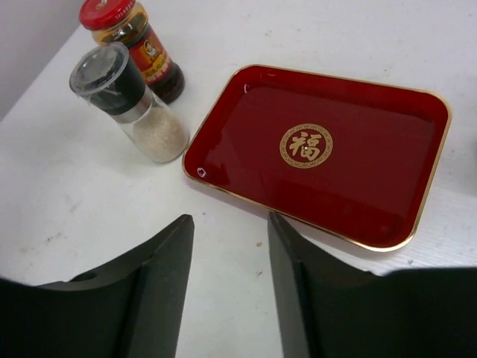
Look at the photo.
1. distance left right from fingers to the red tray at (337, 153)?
Roughly 0.105 m to the right.
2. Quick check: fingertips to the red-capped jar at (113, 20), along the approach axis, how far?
Roughly 0.237 m.
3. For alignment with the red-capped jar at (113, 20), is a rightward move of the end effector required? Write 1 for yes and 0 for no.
0
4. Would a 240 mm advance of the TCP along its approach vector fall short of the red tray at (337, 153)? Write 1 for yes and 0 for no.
0
